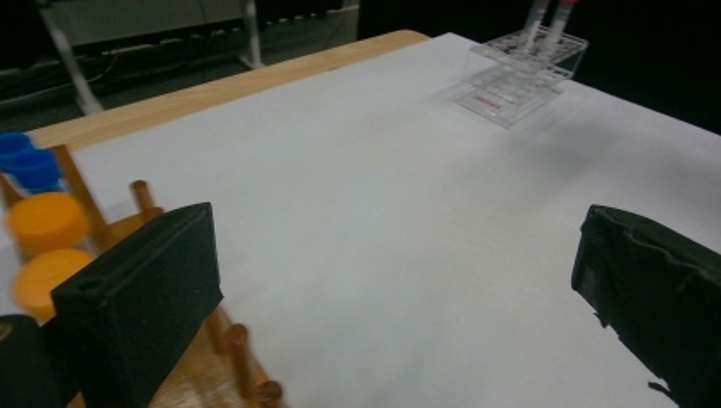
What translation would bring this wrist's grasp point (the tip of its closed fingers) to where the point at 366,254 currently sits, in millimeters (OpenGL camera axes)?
(-5, -31, -171)

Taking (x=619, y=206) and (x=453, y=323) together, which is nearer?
(x=453, y=323)

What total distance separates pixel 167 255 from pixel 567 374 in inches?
9.76

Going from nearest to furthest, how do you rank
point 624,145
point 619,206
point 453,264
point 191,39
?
point 453,264
point 619,206
point 624,145
point 191,39

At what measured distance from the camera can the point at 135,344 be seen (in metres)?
0.061

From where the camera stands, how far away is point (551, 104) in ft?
1.625

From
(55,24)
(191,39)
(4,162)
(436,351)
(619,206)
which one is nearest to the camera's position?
(4,162)

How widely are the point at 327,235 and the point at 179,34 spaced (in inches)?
82.93

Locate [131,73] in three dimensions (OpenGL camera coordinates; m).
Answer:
(-1.067, 0.610, -1.708)

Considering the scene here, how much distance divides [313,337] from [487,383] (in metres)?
0.109

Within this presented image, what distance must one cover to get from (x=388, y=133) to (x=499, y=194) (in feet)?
0.448

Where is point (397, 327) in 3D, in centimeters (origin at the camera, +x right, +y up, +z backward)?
(2.4, -8.0, -24.2)

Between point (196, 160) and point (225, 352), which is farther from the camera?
point (196, 160)

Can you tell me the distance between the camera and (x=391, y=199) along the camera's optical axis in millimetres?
332

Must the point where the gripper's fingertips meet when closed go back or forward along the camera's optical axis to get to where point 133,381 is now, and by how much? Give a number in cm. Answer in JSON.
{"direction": "back", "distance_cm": 5.4}

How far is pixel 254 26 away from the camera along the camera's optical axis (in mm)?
1716

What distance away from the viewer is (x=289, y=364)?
218mm

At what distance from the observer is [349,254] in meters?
0.283

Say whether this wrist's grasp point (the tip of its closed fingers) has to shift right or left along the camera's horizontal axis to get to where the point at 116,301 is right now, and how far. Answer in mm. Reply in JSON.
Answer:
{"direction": "left", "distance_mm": 47}

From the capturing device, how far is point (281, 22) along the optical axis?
2.348 meters

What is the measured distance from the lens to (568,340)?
0.245m

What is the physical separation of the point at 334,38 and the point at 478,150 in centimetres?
209.2

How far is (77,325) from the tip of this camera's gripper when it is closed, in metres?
0.079

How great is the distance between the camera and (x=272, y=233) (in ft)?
0.959

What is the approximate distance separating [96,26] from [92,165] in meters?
1.451

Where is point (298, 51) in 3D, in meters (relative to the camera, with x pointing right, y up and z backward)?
(-0.345, 0.850, -2.047)

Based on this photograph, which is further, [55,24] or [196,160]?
[55,24]
